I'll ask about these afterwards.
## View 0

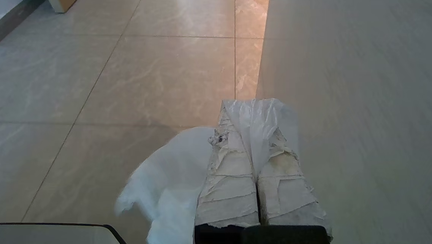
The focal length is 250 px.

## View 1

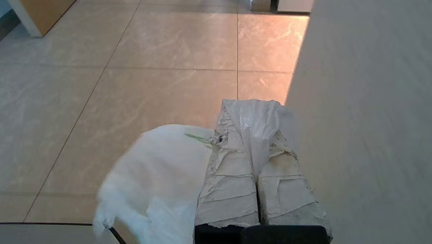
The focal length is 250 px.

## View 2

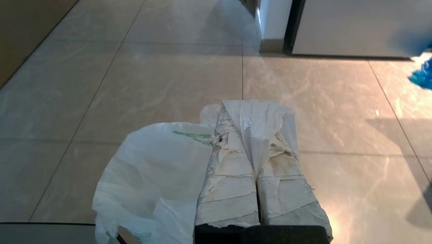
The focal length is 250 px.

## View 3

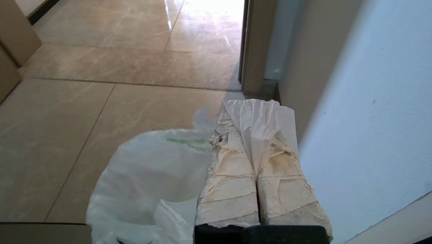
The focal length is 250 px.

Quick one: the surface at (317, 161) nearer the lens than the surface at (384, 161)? Nope.
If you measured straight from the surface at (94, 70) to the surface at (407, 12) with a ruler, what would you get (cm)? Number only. 117.5
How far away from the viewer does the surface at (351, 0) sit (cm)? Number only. 41.0
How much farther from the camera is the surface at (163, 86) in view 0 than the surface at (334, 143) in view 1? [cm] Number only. 88.0
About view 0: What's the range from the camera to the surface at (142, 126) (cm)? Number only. 95.1
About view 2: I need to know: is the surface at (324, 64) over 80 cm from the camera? Yep.
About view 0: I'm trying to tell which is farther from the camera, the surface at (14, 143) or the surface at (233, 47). surface at (233, 47)
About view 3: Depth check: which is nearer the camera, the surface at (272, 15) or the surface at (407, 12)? surface at (407, 12)
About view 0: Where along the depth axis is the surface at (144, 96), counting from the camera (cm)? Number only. 105.3
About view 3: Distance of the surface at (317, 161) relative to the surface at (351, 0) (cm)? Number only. 31.7
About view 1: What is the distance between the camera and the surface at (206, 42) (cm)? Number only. 129.2
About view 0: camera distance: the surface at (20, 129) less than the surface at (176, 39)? Yep.
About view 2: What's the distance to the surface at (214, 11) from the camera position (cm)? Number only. 149.0
